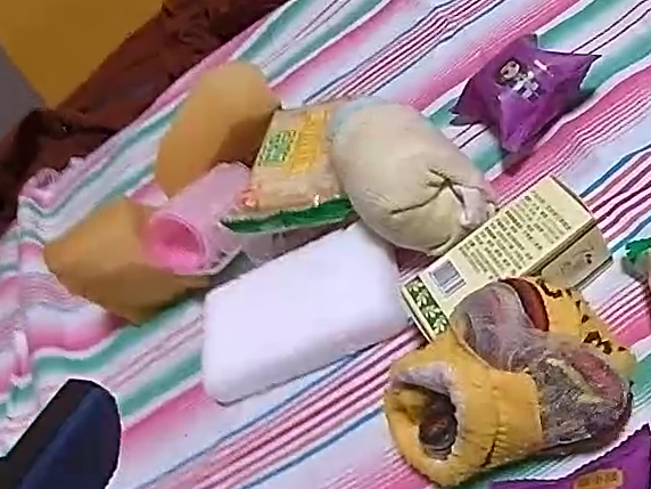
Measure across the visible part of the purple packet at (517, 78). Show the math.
Real size ≈ 3.9 cm
Endpoints: (495, 56), (557, 118)
Size in the image = √((557 − 495)² + (118 − 56)²) = 88 px
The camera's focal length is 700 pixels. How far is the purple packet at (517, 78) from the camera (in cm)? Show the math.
Depth = focal length × real size / size in the image = 700 × 3.9 / 88 = 31.0 cm
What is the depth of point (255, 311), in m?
0.304
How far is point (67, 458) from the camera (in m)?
0.085
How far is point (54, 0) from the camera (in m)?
0.915
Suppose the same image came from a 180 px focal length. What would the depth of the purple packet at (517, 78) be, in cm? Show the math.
Depth = focal length × real size / size in the image = 180 × 3.9 / 88 = 8.0 cm
